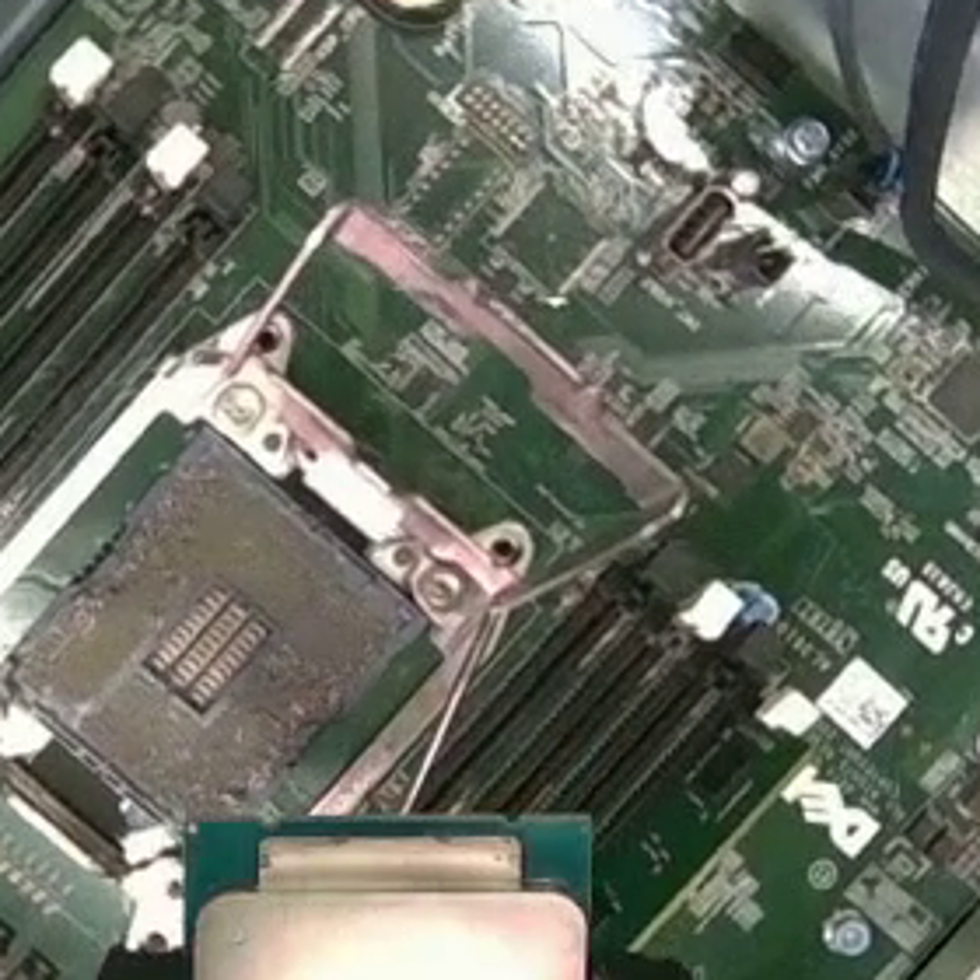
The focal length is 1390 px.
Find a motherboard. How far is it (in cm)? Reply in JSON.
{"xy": [939, 537], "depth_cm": 24.7}
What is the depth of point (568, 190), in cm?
24.2
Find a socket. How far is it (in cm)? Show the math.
Pixel: (208, 635)
Edges: (113, 765), (320, 518)
Span in pixels = sqrt((320 - 113)^2 + (765 - 518)^2) = 322 px
Physical span: about 5.7 cm
Depth = focal length * physical span / span in pixels = 1390 * 5.7 / 322 = 24.6 cm
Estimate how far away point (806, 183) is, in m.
0.243
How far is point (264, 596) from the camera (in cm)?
24.1
